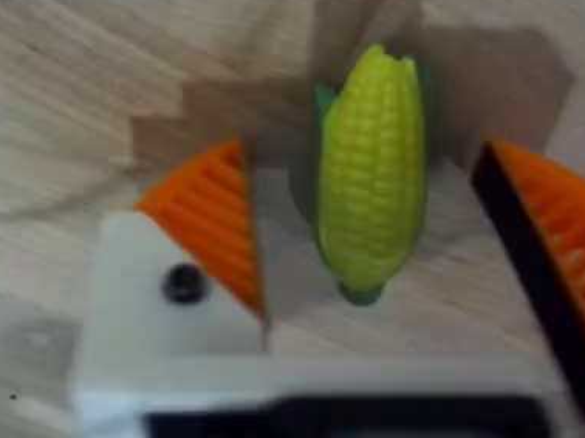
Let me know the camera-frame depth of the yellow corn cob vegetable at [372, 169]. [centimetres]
around 17.2 centimetres

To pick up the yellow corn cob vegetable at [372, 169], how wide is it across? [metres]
around 0.032 metres

